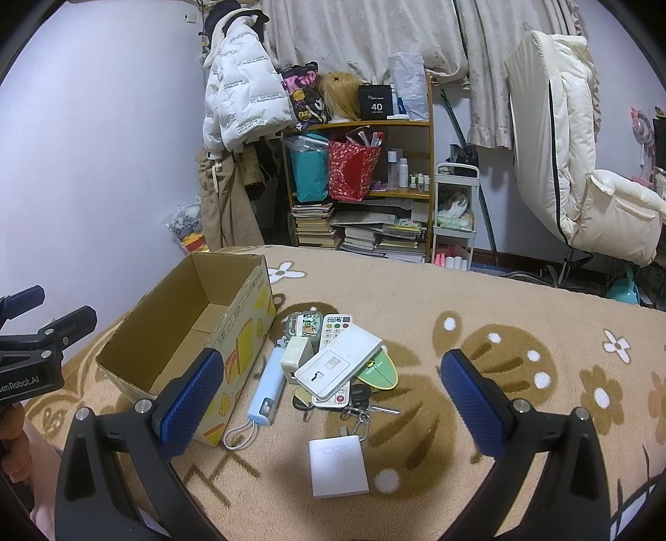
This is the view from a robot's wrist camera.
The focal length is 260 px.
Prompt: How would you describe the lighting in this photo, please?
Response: Bright, fairly even indoor lighting.

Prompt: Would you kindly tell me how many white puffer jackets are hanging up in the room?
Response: There is one white puffer jacket hanging up.

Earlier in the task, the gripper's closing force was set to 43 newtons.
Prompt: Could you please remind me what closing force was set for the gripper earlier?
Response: The gripper's closing force was set to 43 newtons.

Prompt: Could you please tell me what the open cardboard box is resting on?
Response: The open cardboard box is resting on a tan blanket with a flower pattern.

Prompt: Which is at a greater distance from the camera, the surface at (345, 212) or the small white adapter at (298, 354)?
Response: the surface at (345, 212)

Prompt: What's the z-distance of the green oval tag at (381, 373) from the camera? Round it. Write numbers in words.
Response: thirty centimetres

